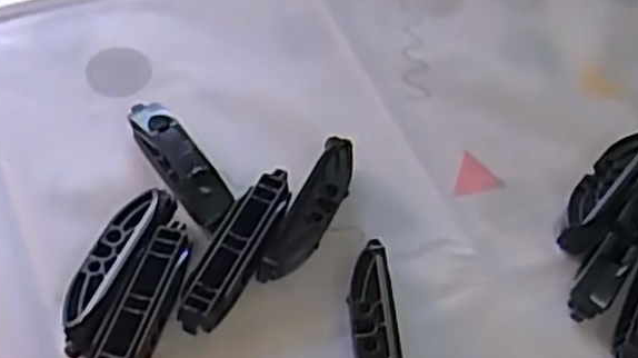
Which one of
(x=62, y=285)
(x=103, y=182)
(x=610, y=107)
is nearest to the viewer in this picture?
(x=62, y=285)

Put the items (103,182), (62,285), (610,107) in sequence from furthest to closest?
(610,107) > (103,182) > (62,285)

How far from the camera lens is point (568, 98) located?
0.437 meters

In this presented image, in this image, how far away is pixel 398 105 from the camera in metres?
0.424

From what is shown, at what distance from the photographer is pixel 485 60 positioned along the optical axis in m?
0.453

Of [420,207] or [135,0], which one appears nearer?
[420,207]

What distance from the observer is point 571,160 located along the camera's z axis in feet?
1.349

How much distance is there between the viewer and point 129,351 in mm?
325

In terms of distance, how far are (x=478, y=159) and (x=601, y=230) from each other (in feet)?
0.228

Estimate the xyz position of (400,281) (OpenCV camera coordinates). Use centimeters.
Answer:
(3.6, 4.6, 37.4)

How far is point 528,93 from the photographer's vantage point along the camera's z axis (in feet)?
1.445

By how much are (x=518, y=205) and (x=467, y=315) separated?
67 mm

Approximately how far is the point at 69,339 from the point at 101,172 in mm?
87

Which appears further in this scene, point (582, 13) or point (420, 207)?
point (582, 13)

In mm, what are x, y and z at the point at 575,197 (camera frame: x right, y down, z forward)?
(118, 9, 390)

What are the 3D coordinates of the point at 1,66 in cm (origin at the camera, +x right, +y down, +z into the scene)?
(-15.7, -5.6, 42.1)

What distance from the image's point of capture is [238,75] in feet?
1.400

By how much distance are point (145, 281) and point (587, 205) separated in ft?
0.654

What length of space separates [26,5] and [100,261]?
16.6 cm

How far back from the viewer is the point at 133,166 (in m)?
0.391

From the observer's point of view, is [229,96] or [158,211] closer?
[158,211]

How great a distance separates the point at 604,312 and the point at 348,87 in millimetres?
161

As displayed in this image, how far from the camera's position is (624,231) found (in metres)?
0.376
